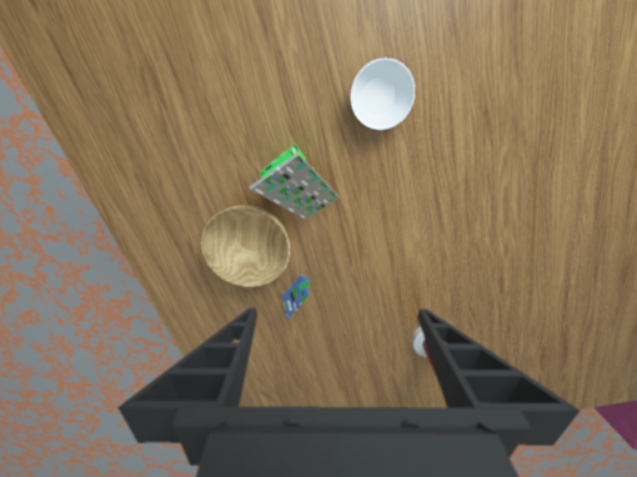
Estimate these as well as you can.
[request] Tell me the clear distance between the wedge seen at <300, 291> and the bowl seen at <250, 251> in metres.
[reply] 0.07
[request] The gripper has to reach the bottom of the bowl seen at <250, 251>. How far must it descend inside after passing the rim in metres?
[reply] 0.07
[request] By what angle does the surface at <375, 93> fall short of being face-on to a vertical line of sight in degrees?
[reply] 0
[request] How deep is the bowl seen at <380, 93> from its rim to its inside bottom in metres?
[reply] 0.04
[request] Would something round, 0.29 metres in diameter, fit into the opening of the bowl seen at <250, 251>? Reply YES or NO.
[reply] NO
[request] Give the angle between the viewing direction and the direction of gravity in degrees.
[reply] 23
